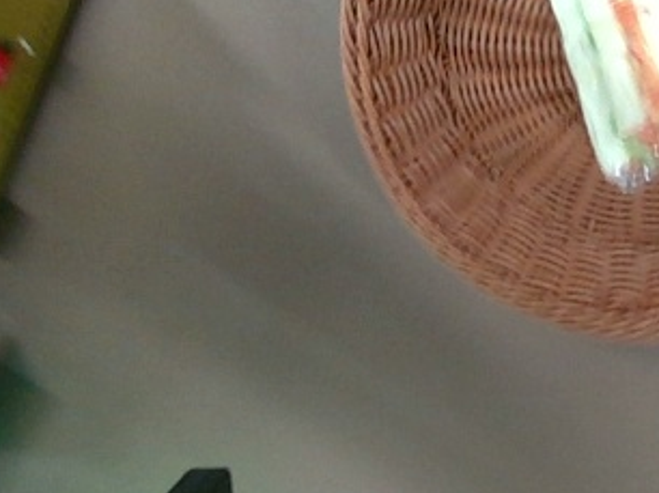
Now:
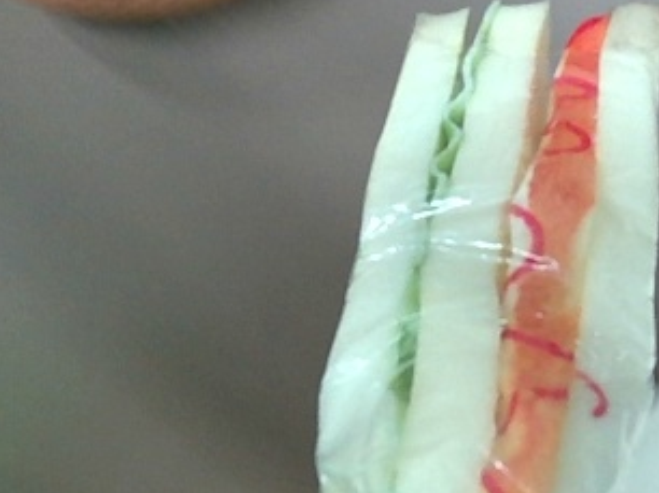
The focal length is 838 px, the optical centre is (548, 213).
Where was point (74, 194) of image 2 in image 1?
[578, 441]
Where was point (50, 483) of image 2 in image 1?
out of view
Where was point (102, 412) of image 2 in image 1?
out of view
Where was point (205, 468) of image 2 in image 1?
out of view
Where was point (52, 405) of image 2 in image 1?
out of view
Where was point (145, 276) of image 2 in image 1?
out of view
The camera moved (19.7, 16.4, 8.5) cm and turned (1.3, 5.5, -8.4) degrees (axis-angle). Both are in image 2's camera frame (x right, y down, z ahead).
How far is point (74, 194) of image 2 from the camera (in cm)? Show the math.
In image 1: (578, 441)
Lens distortion: small
With the camera's turn undone = (578, 441) rotated by (-1.3, -5.5, 8.4) degrees = (462, 458)
Parallax in x = 462 - 74 = 388 px
Pixels from centre = 462 - 548 = -86 px
Depth = (focal length * move right - pixels from centre * move ahead) / parallax = (838 * 19.7 - (-86) * 8.5) / 388 = (16508.6 - (-731)) / 388 = 17239.6 / 388 = 44.4 cm
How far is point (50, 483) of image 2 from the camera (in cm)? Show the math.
In image 1: out of view, so can't triangulate
Depth by eye: about 49.5 cm
